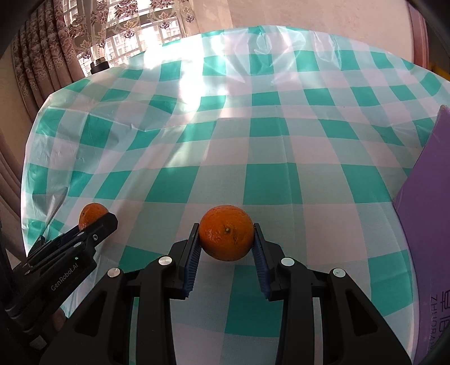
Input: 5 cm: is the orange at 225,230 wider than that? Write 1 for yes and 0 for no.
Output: 0
